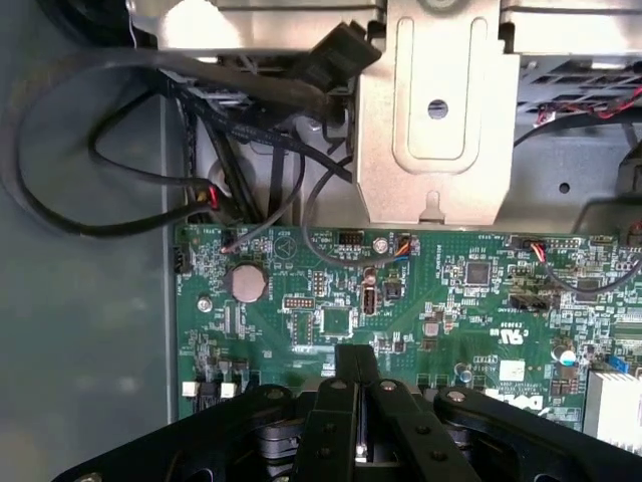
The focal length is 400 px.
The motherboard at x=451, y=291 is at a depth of 208 mm.
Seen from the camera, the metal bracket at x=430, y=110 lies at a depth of 121 mm.
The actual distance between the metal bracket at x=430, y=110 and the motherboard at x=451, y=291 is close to 115 mm.
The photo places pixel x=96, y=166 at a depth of 147 mm.
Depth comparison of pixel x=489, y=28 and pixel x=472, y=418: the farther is pixel x=489, y=28.
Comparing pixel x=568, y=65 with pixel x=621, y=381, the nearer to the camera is pixel x=568, y=65.
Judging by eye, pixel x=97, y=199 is 148 mm from the camera.
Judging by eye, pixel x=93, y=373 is 149 mm from the camera.
